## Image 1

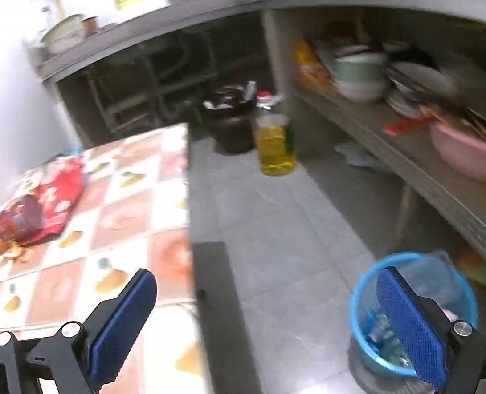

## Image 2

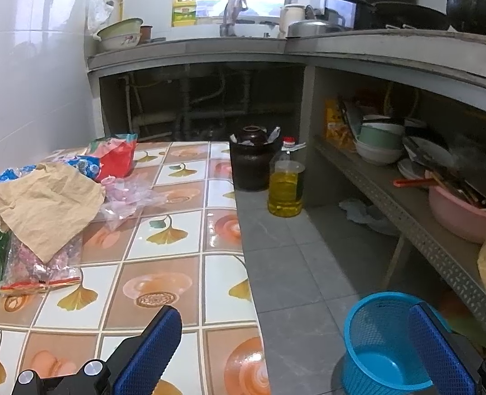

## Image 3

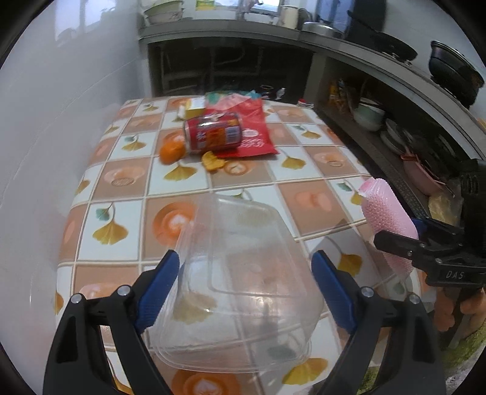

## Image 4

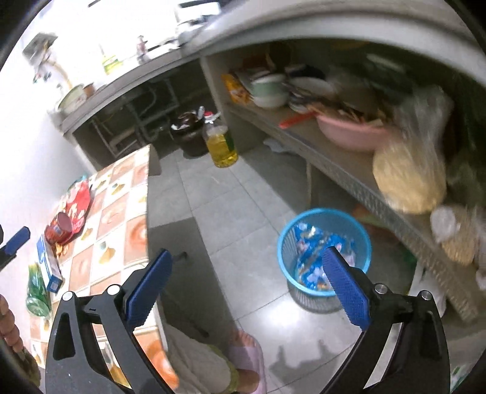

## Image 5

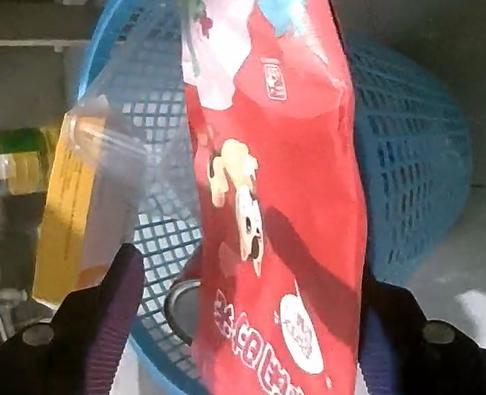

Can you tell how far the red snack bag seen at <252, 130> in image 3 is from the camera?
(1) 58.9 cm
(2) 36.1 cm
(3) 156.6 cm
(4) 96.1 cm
(2) 36.1 cm
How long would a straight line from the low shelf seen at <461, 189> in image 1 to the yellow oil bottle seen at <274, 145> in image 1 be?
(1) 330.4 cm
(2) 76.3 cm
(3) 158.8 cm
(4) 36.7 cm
(2) 76.3 cm
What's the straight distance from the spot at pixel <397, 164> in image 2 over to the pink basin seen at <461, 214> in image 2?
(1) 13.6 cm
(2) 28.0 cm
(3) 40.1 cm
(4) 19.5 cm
(3) 40.1 cm
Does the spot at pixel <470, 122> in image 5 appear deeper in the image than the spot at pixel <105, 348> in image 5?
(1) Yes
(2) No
(1) Yes
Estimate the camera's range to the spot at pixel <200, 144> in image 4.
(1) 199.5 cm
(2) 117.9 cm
(2) 117.9 cm
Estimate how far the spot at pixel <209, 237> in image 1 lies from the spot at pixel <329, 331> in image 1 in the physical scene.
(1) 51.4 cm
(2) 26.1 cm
(1) 51.4 cm
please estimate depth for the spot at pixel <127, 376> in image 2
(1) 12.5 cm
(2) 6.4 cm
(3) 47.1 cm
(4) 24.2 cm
(2) 6.4 cm
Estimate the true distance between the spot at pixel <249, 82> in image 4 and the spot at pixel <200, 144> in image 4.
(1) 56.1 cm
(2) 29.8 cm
(1) 56.1 cm
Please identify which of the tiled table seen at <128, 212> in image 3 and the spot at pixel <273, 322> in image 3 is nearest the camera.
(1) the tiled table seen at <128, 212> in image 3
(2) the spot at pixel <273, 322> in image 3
(2) the spot at pixel <273, 322> in image 3
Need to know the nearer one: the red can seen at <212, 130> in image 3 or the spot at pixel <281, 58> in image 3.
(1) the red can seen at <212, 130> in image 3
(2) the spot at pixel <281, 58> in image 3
(1) the red can seen at <212, 130> in image 3
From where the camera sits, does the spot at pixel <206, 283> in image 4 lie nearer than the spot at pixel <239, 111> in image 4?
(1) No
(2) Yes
(2) Yes
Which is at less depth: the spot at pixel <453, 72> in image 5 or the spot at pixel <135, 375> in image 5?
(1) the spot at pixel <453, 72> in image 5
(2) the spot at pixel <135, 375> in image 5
(1) the spot at pixel <453, 72> in image 5
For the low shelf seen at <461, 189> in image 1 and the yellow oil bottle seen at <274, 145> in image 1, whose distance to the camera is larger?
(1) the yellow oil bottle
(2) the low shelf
(1) the yellow oil bottle
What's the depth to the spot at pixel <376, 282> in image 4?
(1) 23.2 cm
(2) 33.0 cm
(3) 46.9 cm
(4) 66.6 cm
(3) 46.9 cm
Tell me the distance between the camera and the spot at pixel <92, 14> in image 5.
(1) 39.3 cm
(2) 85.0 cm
(1) 39.3 cm
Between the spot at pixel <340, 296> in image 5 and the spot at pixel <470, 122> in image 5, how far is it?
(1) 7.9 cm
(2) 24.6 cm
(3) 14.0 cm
(2) 24.6 cm
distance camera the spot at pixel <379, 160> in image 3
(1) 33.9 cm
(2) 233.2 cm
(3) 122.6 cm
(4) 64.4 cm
(4) 64.4 cm
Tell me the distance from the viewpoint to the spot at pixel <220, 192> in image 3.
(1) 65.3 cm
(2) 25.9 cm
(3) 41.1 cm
(2) 25.9 cm
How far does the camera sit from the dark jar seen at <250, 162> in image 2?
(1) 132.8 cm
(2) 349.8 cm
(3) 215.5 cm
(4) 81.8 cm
(1) 132.8 cm
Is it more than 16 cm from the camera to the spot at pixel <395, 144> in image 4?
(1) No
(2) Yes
(2) Yes
